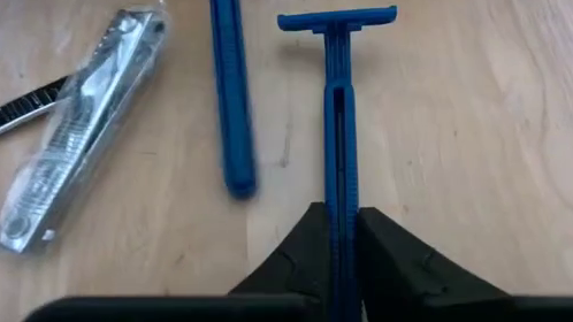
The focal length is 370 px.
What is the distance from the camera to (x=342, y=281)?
8.3cm

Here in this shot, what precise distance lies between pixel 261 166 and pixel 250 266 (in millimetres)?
23

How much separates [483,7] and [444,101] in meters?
0.04

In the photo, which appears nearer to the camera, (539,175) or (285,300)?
(285,300)

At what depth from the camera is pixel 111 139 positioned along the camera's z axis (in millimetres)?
88

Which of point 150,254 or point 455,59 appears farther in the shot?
point 455,59

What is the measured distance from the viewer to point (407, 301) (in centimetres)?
6.1

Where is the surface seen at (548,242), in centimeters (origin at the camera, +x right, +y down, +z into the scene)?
(6.8, 2.1, 9.3)

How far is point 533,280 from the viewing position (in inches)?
3.51

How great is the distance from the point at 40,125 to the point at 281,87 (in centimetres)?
6.1

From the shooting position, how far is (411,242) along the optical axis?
0.255 feet

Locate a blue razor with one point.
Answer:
[335, 97]

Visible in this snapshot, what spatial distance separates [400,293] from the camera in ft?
0.21

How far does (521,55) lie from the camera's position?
11.1 centimetres

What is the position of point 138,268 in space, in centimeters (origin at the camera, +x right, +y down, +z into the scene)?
(-3.2, 2.3, 8.1)

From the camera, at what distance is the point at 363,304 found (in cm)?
8.7

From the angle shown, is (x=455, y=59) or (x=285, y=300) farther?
(x=455, y=59)
